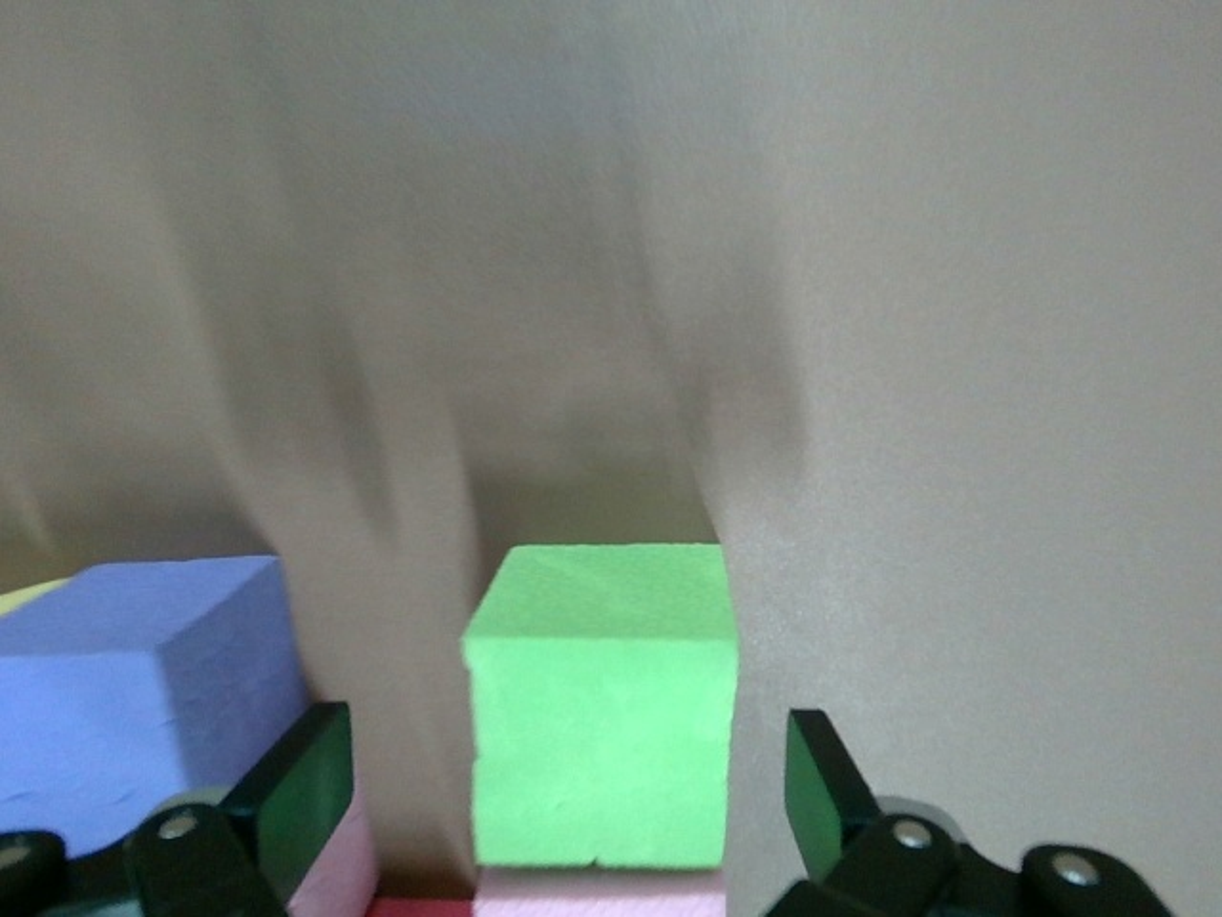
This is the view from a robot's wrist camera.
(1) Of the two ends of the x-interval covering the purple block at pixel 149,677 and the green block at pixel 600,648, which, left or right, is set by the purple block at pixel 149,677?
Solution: Left.
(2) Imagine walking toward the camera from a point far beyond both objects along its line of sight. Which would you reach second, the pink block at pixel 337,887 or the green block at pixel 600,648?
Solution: The green block.
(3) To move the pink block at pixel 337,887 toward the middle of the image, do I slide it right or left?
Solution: Right.
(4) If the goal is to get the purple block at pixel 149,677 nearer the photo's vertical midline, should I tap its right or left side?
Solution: Left.
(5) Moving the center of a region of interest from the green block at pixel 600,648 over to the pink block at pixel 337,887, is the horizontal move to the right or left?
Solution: Left.
